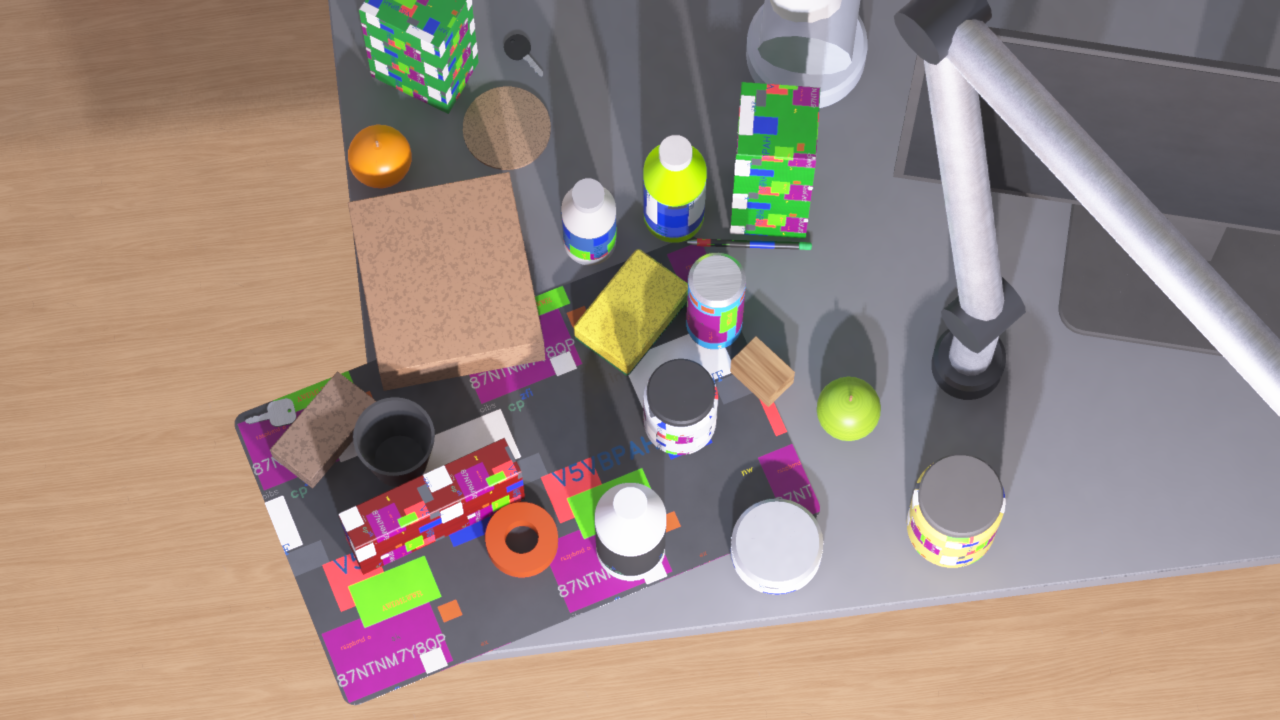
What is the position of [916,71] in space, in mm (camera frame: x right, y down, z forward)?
(237, -247, 2981)

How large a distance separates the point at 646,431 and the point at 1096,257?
1.525ft

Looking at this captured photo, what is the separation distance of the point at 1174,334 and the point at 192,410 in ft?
4.434

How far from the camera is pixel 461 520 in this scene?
3226mm

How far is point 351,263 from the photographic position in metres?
4.218

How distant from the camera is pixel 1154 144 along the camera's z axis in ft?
10.005

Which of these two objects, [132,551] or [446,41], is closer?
[446,41]

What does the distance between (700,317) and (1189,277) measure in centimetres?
66.8

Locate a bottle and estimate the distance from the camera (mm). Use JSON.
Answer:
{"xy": [674, 190], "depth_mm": 3221}

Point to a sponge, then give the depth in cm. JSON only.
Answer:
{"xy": [632, 312], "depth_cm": 328.6}

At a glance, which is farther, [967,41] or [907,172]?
[907,172]

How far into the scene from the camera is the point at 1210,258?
10.895 feet

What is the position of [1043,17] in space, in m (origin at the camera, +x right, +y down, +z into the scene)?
(0.396, -0.336, 3.415)

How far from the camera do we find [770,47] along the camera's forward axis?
327.4 cm

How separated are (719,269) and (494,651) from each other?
0.410 meters

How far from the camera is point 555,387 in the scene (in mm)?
3297

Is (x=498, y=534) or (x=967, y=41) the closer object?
(x=967, y=41)

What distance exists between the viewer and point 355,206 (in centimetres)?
329.3

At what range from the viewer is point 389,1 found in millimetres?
3243
